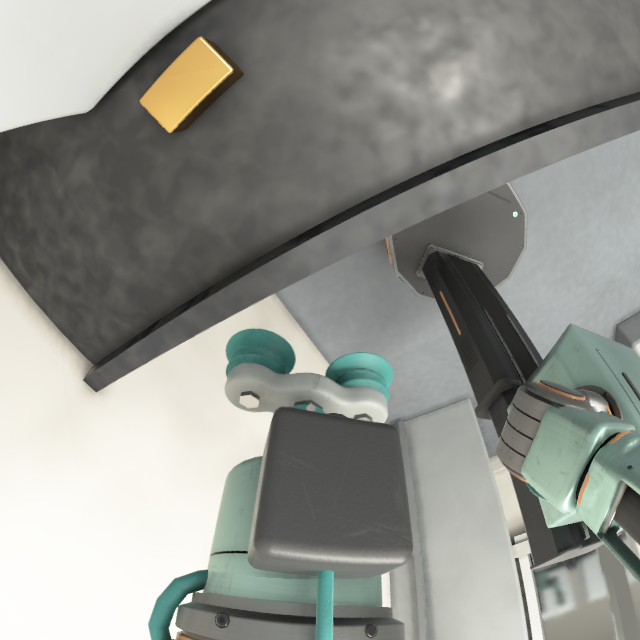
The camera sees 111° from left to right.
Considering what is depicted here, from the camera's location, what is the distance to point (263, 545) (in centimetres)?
4.8

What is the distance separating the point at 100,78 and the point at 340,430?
0.404 metres

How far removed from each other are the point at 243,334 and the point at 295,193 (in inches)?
11.18

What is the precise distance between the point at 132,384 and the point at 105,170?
49.5cm

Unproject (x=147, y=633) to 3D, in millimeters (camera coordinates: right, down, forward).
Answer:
(-337, 613, 371)

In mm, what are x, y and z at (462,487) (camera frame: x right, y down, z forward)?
(781, 918, 1535)

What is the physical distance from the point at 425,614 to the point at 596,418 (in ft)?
5.150

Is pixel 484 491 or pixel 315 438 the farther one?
pixel 484 491

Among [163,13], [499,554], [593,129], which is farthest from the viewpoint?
[499,554]

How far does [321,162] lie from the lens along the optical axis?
35.3cm

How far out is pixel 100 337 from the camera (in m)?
0.531

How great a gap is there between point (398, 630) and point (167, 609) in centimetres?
5.9

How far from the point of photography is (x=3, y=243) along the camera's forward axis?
41.0 cm

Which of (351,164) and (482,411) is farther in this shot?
(482,411)

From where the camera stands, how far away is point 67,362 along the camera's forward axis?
0.532 m

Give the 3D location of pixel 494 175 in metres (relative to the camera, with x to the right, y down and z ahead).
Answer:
(0.195, -0.161, 0.309)

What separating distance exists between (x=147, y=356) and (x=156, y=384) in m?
0.286

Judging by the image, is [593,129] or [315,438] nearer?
[315,438]

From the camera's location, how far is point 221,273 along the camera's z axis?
445mm

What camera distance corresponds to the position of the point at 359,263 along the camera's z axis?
1457 mm

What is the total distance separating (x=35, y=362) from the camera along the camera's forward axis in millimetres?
462

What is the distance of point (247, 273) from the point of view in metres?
0.402

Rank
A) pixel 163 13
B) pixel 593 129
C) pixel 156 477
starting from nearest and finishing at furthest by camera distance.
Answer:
1. pixel 163 13
2. pixel 593 129
3. pixel 156 477
